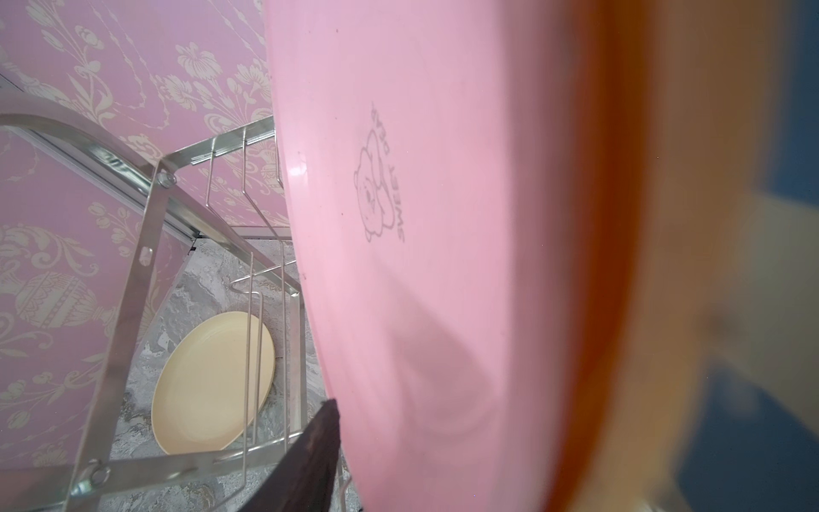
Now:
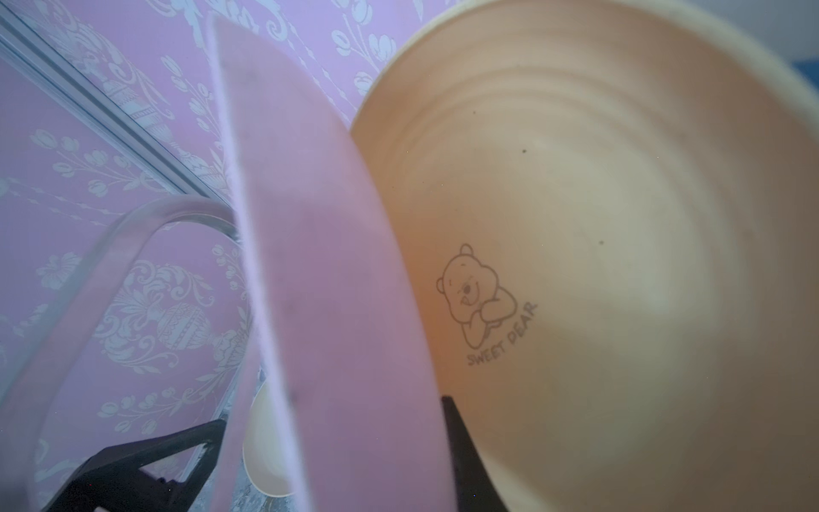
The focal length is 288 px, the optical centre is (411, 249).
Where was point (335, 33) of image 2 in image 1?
out of view
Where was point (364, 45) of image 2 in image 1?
out of view
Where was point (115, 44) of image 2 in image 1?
out of view
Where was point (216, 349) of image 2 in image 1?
[108, 324]
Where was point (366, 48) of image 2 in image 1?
out of view
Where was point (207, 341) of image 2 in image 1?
[94, 315]
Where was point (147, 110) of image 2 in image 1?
out of view
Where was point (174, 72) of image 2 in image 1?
out of view
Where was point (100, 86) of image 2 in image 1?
out of view
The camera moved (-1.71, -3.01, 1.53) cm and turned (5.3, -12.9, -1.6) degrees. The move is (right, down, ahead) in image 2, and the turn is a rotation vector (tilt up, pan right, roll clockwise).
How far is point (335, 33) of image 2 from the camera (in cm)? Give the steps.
Match in image 1: out of view, so can't triangulate
Depth by eye ≈ 27.3 cm
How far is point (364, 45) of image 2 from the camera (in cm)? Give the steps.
Match in image 1: out of view, so can't triangulate
Depth by eye ≈ 27.4 cm
